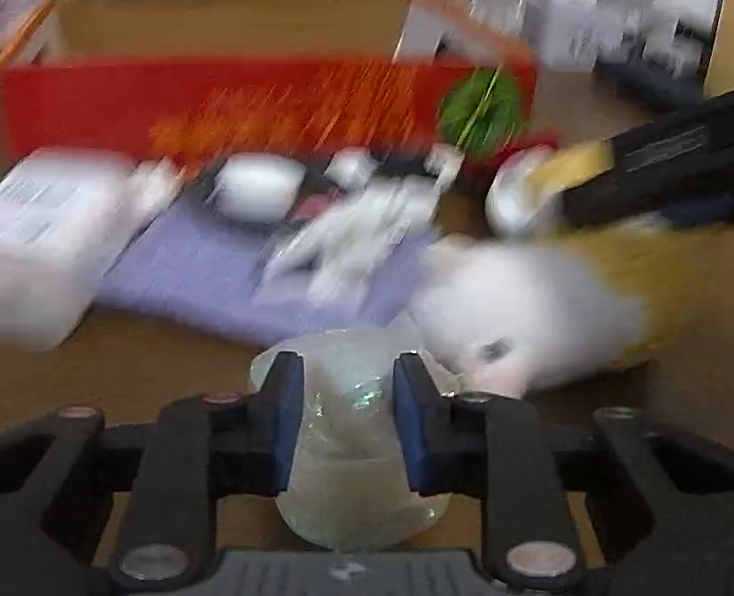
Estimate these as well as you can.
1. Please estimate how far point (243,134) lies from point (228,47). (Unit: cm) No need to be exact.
Approximately 22 centimeters.
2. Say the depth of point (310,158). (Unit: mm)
Estimated at 363 millimeters.
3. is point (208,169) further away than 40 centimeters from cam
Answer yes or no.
No
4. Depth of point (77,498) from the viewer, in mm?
It's 81 millimeters away.
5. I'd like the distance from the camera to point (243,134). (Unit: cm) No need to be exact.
About 35 centimeters from the camera.
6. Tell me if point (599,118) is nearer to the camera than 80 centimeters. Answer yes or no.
Yes
